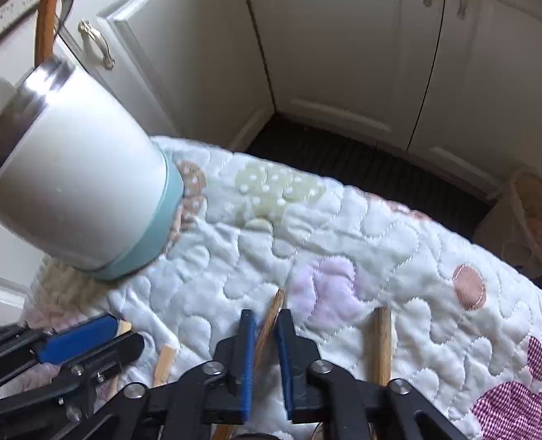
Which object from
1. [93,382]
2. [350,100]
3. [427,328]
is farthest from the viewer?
[350,100]

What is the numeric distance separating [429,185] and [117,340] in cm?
84.1

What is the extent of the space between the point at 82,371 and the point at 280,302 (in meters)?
0.104

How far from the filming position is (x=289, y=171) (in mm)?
166

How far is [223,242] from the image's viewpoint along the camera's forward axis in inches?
5.72

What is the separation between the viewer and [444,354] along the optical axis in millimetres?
96

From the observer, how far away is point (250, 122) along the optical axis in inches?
29.68

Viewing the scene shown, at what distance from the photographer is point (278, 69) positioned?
2.230ft

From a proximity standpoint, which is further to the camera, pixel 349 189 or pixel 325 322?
pixel 349 189

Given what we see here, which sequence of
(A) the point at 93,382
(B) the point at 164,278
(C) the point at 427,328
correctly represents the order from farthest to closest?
(B) the point at 164,278 → (C) the point at 427,328 → (A) the point at 93,382

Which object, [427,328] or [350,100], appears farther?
[350,100]

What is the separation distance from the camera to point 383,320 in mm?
108

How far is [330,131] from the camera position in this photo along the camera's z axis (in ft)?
2.699

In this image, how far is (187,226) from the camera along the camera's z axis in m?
0.156

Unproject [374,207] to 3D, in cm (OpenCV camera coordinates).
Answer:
(5.9, -0.8, 13.8)

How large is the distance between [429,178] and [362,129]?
10.23 inches

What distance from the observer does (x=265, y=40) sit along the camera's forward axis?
59.4 cm

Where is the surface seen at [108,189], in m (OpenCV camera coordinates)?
(-0.078, -0.017, 0.106)

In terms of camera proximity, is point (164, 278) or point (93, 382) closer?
point (93, 382)

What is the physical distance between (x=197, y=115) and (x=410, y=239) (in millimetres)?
549

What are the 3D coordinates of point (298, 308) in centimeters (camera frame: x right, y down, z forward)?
(1.4, 4.3, 12.1)

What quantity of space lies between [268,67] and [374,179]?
466 millimetres

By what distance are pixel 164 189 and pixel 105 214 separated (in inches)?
1.72
